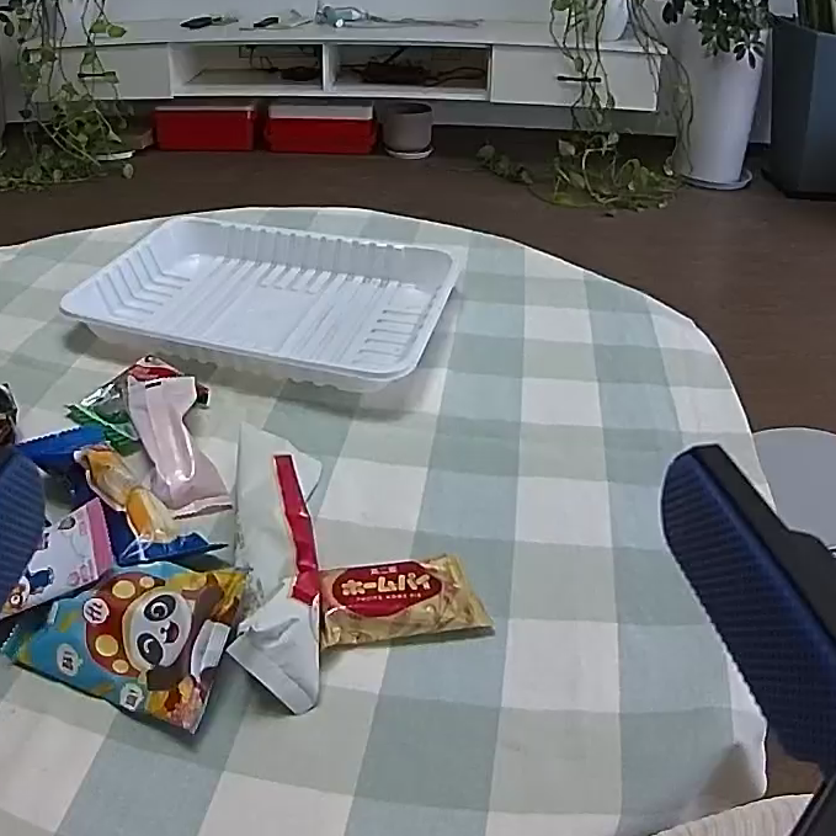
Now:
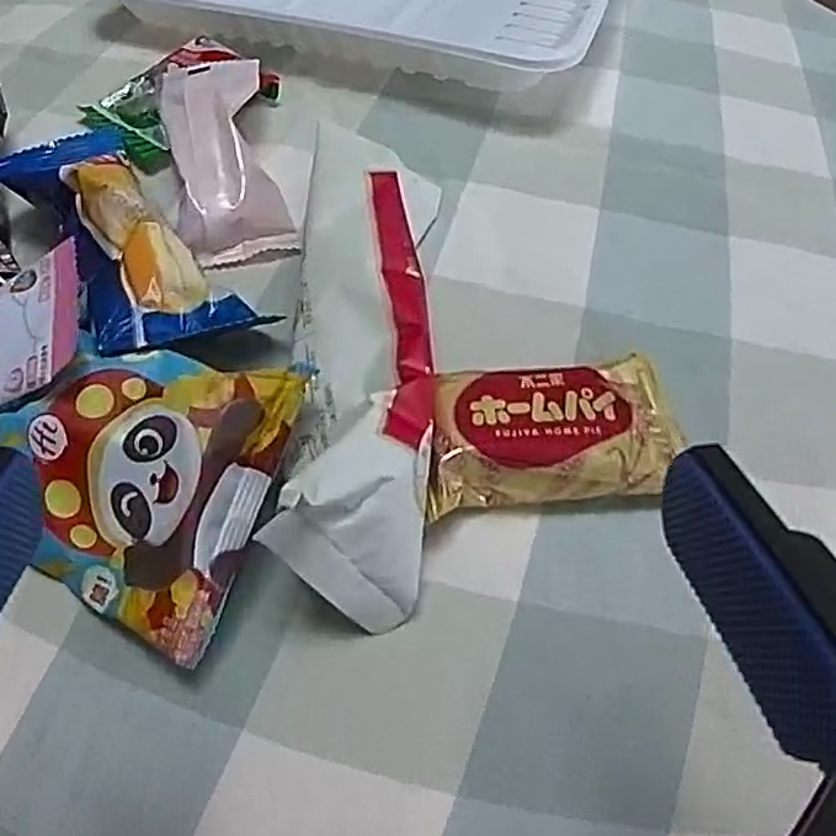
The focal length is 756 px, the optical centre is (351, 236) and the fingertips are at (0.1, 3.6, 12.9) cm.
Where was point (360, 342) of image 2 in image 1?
[274, 556]
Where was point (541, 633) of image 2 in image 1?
[395, 709]
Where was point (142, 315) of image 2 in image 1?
[142, 544]
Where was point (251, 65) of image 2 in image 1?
[190, 382]
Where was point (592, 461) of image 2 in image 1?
[416, 612]
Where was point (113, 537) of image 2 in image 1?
[139, 665]
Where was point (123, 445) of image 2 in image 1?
[144, 612]
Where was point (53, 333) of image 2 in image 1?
[94, 553]
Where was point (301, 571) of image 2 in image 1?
[251, 670]
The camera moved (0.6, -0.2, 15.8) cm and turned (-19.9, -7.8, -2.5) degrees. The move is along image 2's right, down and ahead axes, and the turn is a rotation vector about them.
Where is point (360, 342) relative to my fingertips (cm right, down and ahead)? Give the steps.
Same point in image 1: (274, 556)
Lens distortion: too large to triangulate
Depth ≈ 20.5 cm
Right of the camera = (x - centre x) · depth / focal length = (360 - 351) · 20.5 / 756 = 0.2 cm
Down from the camera = (y - centre y) · depth / focal length = (342 - 236) · 20.5 / 756 = 2.9 cm
From the fingertips = (right, down, depth) - fingertips = (0.2, 2.9, 20.5) - (0.1, 3.6, 12.9) = (0.1, -0.7, 7.6) cm
Between the fingers? no
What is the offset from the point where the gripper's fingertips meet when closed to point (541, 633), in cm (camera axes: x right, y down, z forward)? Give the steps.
Same point in image 1: (395, 709)
Lens distortion: too large to triangulate
Depth ≈ 16.9 cm
Right of the camera ≈ 4.8 cm
Down from the camera ≈ 10.1 cm
From the fingertips = (right, down, depth) - fingertips = (4.8, 10.1, 16.9) - (0.1, 3.6, 12.9) = (4.7, 6.5, 4.0) cm
Between the fingers? no
